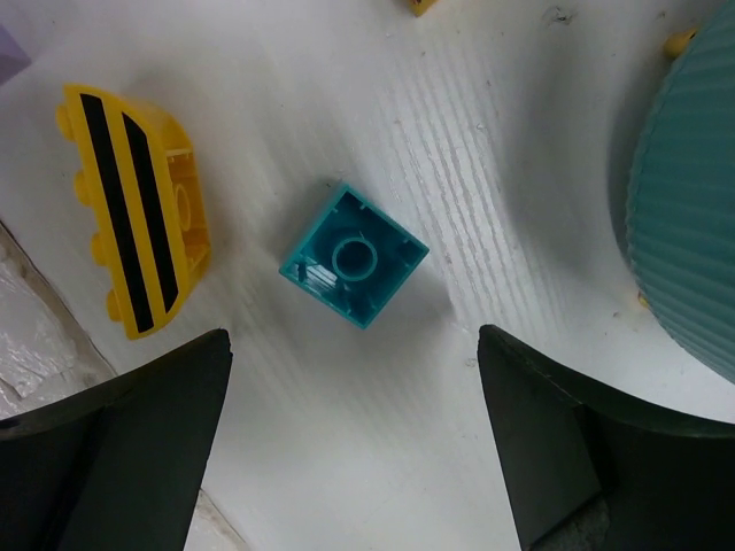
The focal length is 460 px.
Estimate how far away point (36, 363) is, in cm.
14.7
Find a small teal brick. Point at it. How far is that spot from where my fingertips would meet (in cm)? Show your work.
Where the fingertips would meet: pixel (353, 337), depth ≈ 14.9 cm
Small teal brick: pixel (356, 257), depth ≈ 13.5 cm
Forward = object depth - fingertip depth = 13.5 - 14.9 = -1.4 cm
Right of the fingertips ≈ 0.1 cm
Down from the fingertips ≈ -2.5 cm
Total distance = √(forward² + right² + down²) = √((-1.4)² + 0.1² + (-2.5)²) = 2.9 cm
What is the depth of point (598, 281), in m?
0.17
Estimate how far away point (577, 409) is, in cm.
8.0
